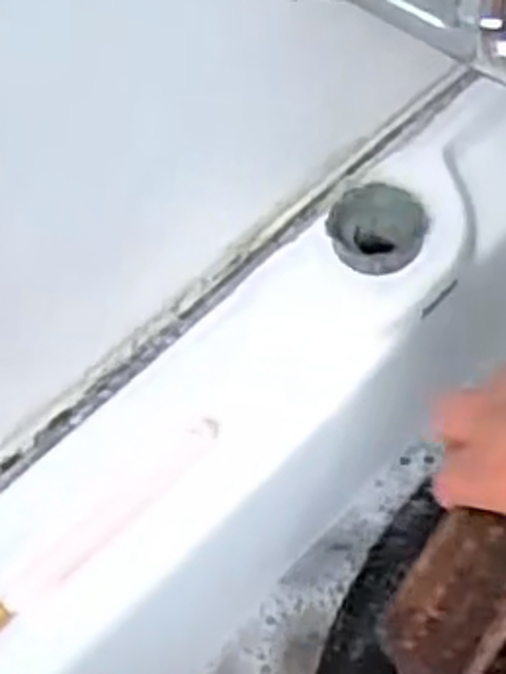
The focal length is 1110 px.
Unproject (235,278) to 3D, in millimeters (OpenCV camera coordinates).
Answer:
(-9, -31, 592)

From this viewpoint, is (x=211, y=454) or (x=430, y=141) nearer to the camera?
(x=211, y=454)

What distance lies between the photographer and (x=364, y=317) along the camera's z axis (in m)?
0.586

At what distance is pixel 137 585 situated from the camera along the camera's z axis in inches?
21.35

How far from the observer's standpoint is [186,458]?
561 millimetres

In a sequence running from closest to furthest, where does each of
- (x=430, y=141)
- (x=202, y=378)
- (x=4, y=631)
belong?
(x=4, y=631) < (x=202, y=378) < (x=430, y=141)

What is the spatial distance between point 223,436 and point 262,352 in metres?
0.047

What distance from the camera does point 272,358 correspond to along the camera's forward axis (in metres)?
0.581

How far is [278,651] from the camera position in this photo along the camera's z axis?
600 millimetres

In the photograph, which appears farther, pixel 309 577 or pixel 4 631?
pixel 309 577

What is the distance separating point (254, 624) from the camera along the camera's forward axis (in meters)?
0.608

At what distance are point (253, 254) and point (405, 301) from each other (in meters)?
0.085

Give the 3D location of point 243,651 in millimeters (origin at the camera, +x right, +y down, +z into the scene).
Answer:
(-4, 162, 603)

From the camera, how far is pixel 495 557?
1.468ft

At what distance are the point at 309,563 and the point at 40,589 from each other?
0.518 ft

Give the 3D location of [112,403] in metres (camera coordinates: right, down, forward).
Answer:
(-0.069, 0.032, 0.565)

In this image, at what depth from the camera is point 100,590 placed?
0.534 m

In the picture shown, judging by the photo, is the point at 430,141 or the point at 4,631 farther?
the point at 430,141

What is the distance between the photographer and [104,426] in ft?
1.837

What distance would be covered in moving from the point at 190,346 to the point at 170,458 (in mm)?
58

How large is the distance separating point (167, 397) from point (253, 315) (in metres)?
0.061

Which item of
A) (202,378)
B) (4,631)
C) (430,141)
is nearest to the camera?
(4,631)

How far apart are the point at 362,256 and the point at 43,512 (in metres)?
0.201
